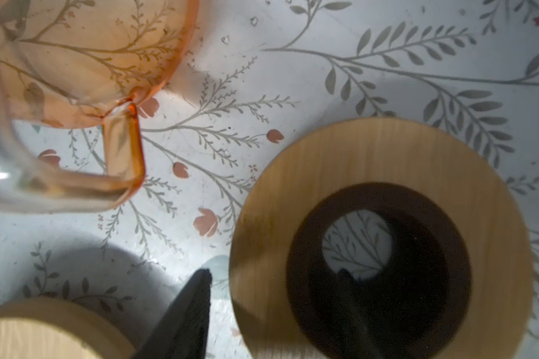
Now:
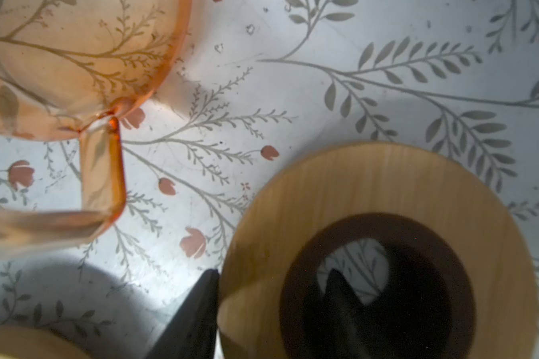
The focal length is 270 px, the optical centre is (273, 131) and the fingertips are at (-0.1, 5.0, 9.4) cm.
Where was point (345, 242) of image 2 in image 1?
[345, 212]
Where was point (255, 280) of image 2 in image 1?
[262, 250]
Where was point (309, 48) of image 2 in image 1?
[309, 36]
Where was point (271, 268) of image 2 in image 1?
[276, 239]
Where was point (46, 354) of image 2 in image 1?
[77, 321]
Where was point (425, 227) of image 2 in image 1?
[419, 194]
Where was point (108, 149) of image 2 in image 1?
[128, 132]
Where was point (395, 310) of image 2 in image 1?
[397, 281]
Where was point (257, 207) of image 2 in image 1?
[261, 183]
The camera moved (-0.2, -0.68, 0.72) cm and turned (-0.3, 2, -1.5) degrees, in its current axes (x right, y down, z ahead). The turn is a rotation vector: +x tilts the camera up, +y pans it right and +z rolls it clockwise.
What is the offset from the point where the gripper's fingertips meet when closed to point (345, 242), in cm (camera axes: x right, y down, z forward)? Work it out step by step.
Match in image 1: (345, 212)
Lens distortion: small
Corrected for the turn = (345, 212) rotated by (0.3, -2, 1.5) degrees = (333, 211)
Shift in y = 211 - 242 = -31 px
Pixels from centre = 211 - 131 = 80 px
Depth = (focal length * move down - pixels from centre * move ahead) / shift = (270 * (-0.68) - 80 * 0.72) / (-31) = (-183.6 - 57.6) / (-31) = -241.2 / (-31) = 7.8 cm
Right of the camera ~ 2.1 cm
Down from the camera ~ 3.0 cm
Offset = (right, down, depth) - fingertips = (2.1, 3.0, 7.8) - (-0.1, 5.0, 9.4) = (2.2, -2.0, -1.6) cm
Would closing now pinch that exact spot? no
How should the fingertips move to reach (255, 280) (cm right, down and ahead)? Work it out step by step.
Match in image 1: (262, 250)
Lens distortion: small
Corrected for the turn = (262, 250) rotated by (0.3, -2, 1.5) degrees = (249, 248)
Shift in y = 248 - 280 = -32 px
Pixels from centre = 248 - 131 = 117 px
Depth = (focal length * move down - pixels from centre * move ahead) / shift = (270 * (-0.68) - 117 * 0.72) / (-32) = (-183.6 - 84.24) / (-32) = -267.84 / (-32) = 8.4 cm
Right of the camera ~ -0.5 cm
Down from the camera ~ 4.3 cm
Offset = (right, down, depth) - fingertips = (-0.5, 4.3, 8.4) - (-0.1, 5.0, 9.4) = (-0.4, -0.7, -1.0) cm
Would closing now pinch that exact spot? maybe
